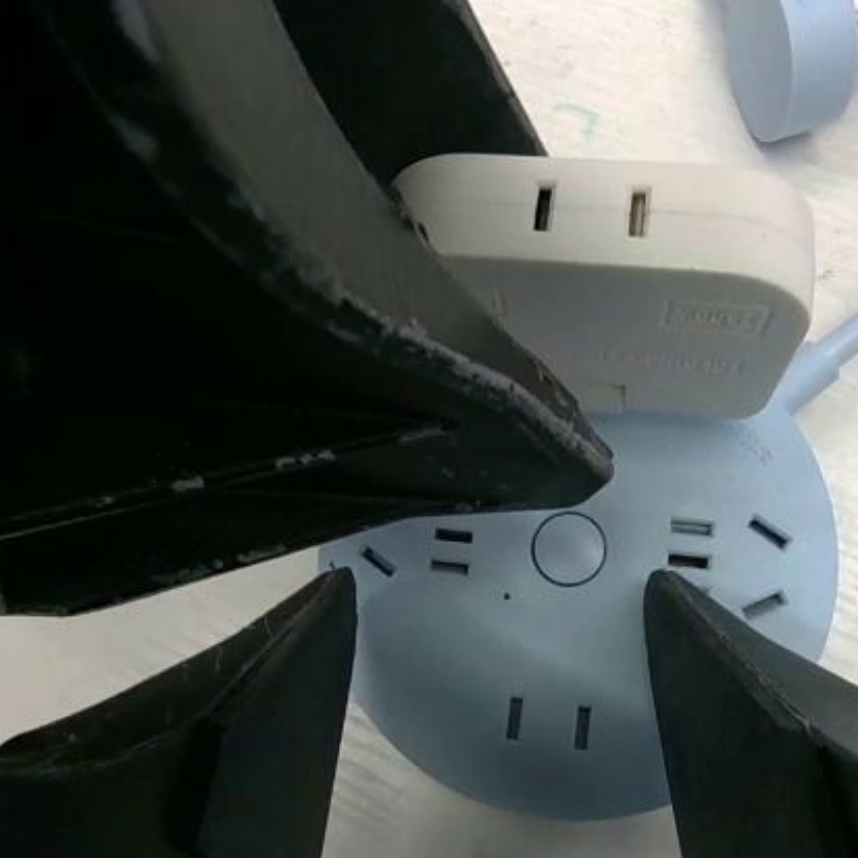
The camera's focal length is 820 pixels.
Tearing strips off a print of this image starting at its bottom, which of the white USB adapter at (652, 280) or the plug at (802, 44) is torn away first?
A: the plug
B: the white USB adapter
B
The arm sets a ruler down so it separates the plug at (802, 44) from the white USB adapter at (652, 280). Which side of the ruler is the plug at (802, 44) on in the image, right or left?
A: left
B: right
B
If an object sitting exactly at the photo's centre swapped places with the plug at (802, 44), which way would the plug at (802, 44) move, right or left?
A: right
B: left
B
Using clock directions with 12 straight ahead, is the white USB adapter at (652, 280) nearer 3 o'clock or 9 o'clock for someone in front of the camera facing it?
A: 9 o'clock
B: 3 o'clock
A
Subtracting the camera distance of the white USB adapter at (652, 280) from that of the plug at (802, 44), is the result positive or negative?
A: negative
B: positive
B
